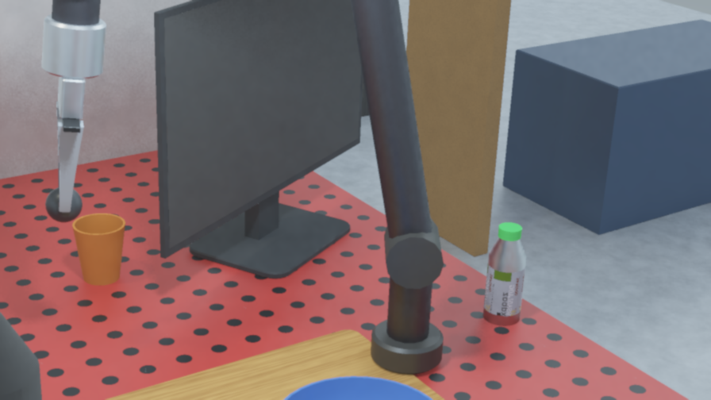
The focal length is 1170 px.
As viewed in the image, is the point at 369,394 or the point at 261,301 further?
the point at 261,301

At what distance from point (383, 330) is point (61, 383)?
39.2 cm

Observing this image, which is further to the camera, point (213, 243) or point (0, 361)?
point (213, 243)

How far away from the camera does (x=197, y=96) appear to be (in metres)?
1.504

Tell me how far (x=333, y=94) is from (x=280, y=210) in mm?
201

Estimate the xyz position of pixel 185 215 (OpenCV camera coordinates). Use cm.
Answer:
(-22.4, 2.0, 153.9)

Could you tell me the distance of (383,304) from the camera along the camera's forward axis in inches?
62.83

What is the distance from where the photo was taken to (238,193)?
5.394ft

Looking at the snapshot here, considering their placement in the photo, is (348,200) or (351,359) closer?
(351,359)

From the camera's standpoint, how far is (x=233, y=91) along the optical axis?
5.167 ft

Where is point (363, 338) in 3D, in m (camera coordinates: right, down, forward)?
(0.011, 0.178, 1.503)

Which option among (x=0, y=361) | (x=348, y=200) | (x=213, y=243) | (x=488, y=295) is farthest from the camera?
(x=348, y=200)

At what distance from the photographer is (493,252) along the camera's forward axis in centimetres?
153.0

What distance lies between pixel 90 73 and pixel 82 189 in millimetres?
649

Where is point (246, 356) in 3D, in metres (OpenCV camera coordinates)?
(-0.136, 0.195, 1.455)

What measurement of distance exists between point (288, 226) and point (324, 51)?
27.2cm

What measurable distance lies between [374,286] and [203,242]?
272 mm

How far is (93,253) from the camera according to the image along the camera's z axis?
158.6 centimetres

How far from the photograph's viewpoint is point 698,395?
8.839ft

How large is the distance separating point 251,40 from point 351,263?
358mm

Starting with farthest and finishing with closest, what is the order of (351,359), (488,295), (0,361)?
(488,295), (351,359), (0,361)

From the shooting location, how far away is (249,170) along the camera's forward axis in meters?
1.657

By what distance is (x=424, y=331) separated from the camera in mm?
1430
